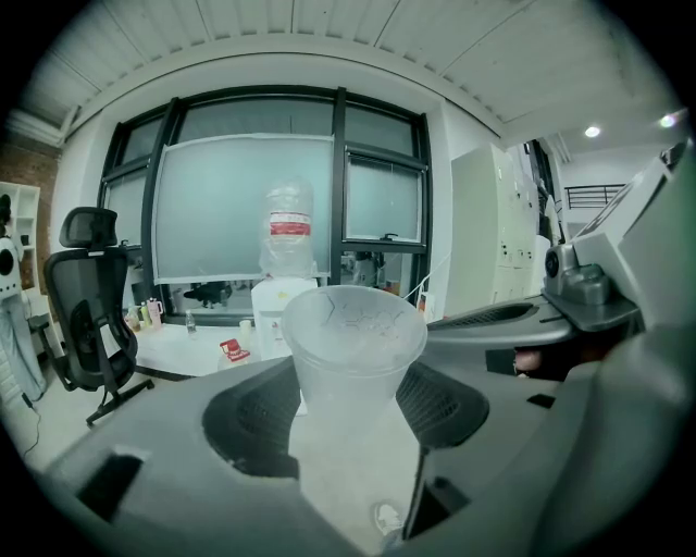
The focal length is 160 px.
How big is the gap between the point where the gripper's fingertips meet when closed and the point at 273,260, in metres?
0.688

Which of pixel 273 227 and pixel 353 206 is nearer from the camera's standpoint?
pixel 273 227

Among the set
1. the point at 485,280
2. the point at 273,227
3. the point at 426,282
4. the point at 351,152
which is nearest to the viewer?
the point at 273,227

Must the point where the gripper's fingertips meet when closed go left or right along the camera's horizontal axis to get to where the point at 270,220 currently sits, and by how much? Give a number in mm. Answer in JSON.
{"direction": "left", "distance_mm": 355}

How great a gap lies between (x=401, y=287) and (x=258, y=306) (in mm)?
1612

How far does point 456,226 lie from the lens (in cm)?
120.5

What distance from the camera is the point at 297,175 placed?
1.174 metres

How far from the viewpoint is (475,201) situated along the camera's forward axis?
3.247ft

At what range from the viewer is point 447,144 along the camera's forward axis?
1.131m

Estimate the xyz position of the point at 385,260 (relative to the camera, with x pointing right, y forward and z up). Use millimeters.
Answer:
(412, 1799, 182)

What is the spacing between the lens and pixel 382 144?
1.388 metres

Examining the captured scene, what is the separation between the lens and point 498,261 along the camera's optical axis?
0.879m

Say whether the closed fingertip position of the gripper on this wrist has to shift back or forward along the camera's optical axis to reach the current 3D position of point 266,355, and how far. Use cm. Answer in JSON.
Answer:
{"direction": "forward", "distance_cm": 61.1}

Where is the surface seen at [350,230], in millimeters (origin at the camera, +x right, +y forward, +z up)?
(18, 1353, 396)

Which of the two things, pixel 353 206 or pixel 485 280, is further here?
pixel 353 206

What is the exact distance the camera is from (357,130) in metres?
1.287

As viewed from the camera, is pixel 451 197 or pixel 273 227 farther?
pixel 451 197

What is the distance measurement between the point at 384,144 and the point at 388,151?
25.4 cm

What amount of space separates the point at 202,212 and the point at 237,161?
0.500 meters

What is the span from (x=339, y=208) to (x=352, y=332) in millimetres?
1278

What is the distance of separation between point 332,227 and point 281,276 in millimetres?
664

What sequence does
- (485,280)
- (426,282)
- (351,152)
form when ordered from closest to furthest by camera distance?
(485,280)
(351,152)
(426,282)

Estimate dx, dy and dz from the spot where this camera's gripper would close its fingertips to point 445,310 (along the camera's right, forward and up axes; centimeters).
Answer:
(87.3, 124.3, -25.5)

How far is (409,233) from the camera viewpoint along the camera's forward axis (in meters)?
1.526

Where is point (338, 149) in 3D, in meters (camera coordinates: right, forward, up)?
(-0.081, 1.147, 1.046)

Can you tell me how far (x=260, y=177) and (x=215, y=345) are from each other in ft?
4.219

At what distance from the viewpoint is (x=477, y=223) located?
999 mm
